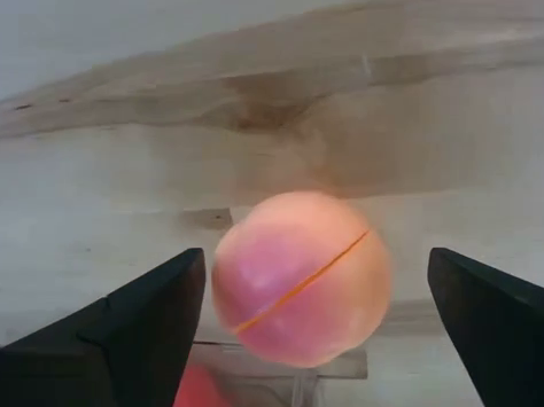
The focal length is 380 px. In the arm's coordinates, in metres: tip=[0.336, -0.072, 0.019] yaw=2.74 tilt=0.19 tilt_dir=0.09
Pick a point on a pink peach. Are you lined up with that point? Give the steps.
Pink peach: pixel (301, 292)
Going straight down, the gripper lands at: (328, 265)
Error right in the image: about -0.006 m
Error up in the image: about 0.003 m
Image right, in the arm's axes = (cos(yaw), sin(yaw)) = (cos(2.74), sin(2.74)) = (-0.920, 0.391)
Image up, in the arm's axes = (-sin(yaw), cos(yaw)) = (-0.391, -0.920)
Move = error right * image right + error up * image up = -0.006 * (-0.920, 0.391) + 0.003 * (-0.391, -0.920) = (0.004, -0.005) m
Target = tip + move = (0.336, -0.072) + (0.004, -0.005) = (0.340, -0.077) m
Distance to move = sqrt(0.004^2 + (-0.005)^2) = 0.006 m
Lined up (within 0.02 m)? 0.006 < 0.02, so yes
